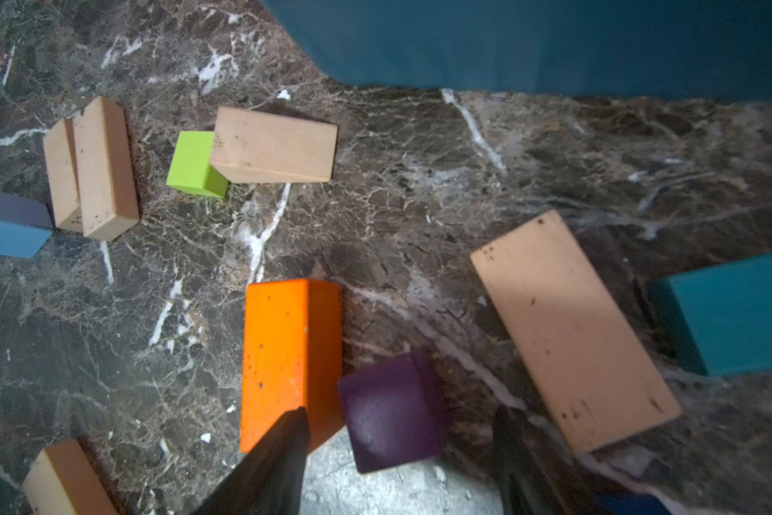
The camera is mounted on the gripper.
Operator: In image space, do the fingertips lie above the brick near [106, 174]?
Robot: No.
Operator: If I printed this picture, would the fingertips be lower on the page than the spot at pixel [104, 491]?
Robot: No.
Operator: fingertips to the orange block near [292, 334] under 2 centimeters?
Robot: No.
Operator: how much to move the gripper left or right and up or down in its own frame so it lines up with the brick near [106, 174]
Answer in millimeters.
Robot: Left by 181 millimeters, up by 49 millimeters.
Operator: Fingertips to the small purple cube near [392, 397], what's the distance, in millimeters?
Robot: 8 millimeters.
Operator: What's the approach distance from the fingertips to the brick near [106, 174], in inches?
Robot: 4.8 inches.
